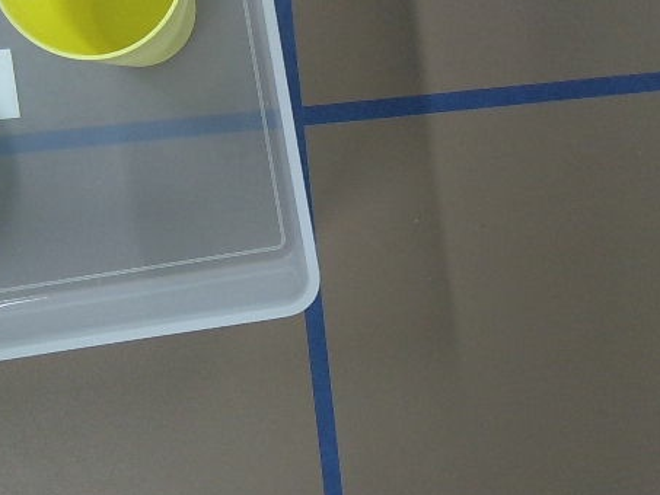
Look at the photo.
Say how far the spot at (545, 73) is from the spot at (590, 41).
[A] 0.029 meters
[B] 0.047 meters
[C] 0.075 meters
[A] 0.029 meters

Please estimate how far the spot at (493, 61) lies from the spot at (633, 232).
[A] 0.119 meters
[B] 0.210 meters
[A] 0.119 meters

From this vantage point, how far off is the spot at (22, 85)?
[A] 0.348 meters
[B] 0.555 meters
[A] 0.348 meters

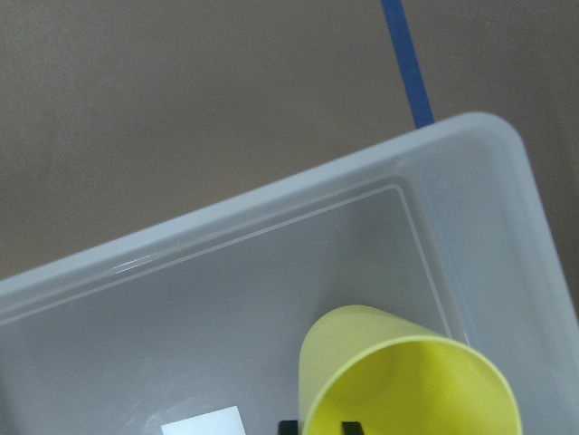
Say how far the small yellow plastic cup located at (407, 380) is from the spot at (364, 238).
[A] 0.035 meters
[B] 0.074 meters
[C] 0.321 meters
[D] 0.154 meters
[B] 0.074 meters

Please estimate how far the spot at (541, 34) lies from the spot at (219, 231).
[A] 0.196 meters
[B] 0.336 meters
[A] 0.196 meters

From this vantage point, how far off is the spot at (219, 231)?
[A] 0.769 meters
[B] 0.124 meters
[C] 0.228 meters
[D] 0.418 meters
[C] 0.228 meters

